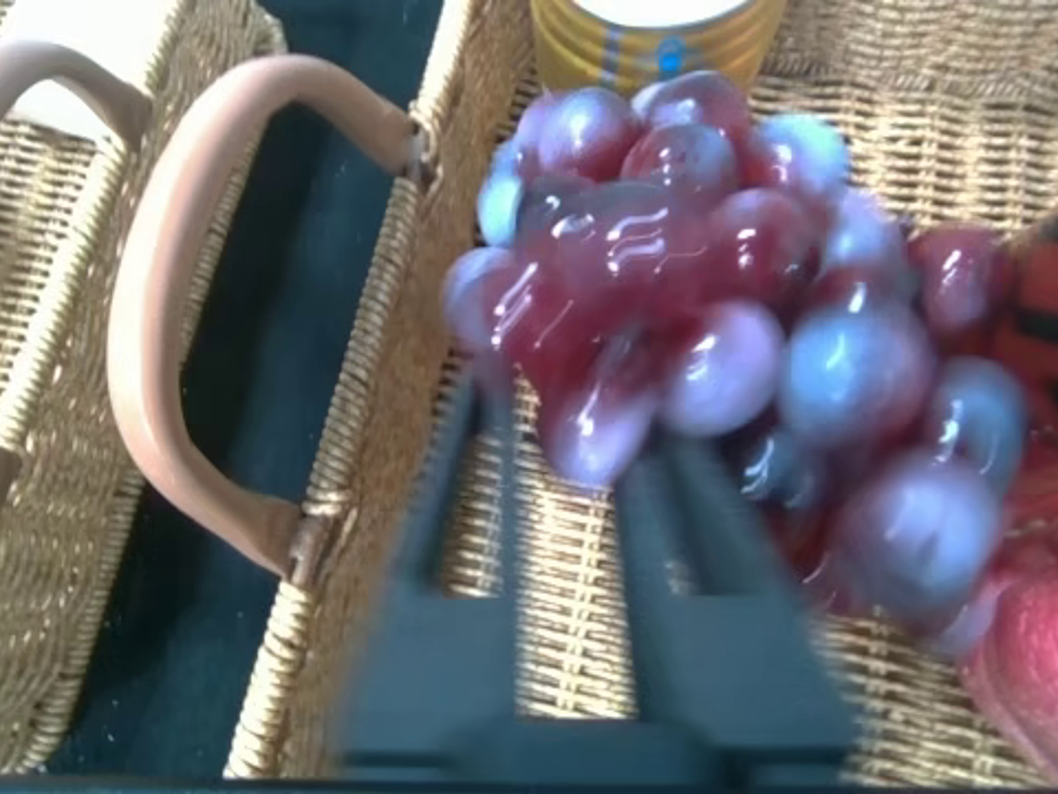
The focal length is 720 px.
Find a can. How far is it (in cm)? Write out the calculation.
Pixel: (620, 45)
Edges: (536, 47), (768, 47)
Size in pixels = 768 − 536 = 232 px
Actual size ≈ 5.9 cm
Depth = focal length × actual size ÷ size in pixels = 720 × 5.9 ÷ 232 = 18.3 cm
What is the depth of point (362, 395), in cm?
17.6
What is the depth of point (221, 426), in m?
0.254
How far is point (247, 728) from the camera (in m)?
0.159
